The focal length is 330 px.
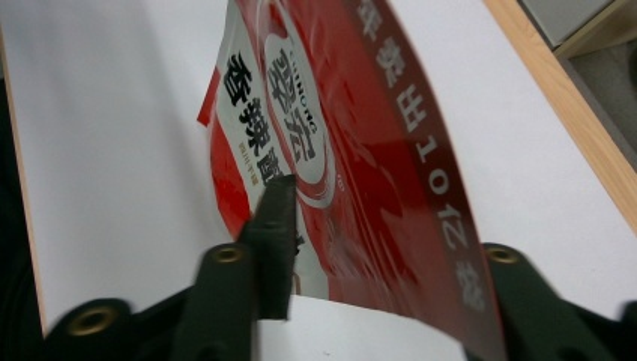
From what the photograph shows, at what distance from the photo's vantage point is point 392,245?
0.081m

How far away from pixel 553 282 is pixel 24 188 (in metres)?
0.430

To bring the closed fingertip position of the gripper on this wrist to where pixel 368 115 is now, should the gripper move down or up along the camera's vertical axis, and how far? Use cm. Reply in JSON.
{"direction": "up", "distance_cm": 2.2}

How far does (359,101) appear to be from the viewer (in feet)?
0.251

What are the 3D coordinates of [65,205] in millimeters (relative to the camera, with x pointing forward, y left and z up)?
(229, 179, -18)

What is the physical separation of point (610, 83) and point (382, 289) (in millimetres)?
1811

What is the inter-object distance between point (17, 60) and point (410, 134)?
13.18 inches

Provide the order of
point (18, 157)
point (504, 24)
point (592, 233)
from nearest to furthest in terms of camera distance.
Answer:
point (18, 157) → point (592, 233) → point (504, 24)

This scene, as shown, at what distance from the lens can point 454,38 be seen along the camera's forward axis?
37.4 cm

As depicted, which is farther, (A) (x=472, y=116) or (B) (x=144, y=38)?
(A) (x=472, y=116)

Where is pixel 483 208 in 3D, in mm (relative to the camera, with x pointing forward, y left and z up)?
(301, -153, -26)

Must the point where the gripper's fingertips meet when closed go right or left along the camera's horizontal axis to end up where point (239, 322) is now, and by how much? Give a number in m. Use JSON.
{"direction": "left", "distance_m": 0.023}

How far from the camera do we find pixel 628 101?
1342 millimetres

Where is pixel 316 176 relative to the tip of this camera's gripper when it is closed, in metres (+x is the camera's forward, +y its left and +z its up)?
(0.003, 0.009, 0.008)

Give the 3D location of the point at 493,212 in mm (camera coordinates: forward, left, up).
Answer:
(302, -163, -30)

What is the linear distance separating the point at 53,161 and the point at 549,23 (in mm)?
1615

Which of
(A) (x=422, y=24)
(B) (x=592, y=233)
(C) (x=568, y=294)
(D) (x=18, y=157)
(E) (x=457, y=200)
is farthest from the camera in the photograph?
(A) (x=422, y=24)

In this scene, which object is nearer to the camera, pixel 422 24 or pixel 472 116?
pixel 472 116

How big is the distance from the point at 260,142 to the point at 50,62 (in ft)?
0.731

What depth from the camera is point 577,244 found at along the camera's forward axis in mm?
308

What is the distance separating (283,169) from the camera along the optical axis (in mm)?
158

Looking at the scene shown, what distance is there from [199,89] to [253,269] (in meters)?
0.249

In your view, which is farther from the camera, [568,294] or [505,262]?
[568,294]

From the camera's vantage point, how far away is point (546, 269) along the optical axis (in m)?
0.291

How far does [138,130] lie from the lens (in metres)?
0.260

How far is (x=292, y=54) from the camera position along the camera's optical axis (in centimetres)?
10.3

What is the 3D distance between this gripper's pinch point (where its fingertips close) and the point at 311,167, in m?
0.016
